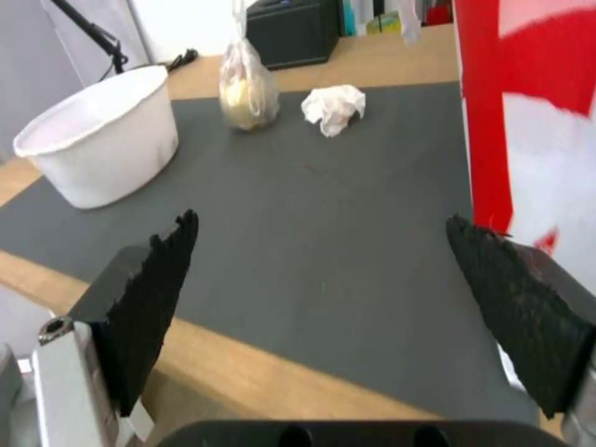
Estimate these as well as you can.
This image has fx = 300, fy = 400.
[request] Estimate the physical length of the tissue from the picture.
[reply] 3.3 inches
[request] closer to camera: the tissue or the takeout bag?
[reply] the takeout bag
